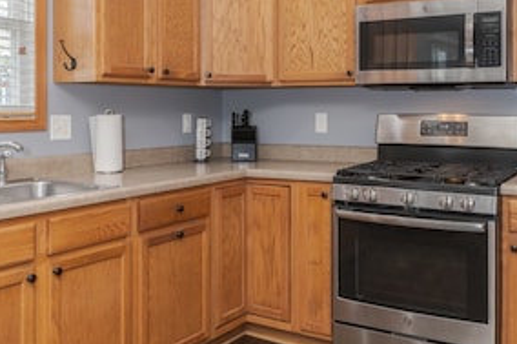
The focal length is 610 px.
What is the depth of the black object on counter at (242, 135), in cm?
389.1
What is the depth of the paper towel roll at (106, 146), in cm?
315.2
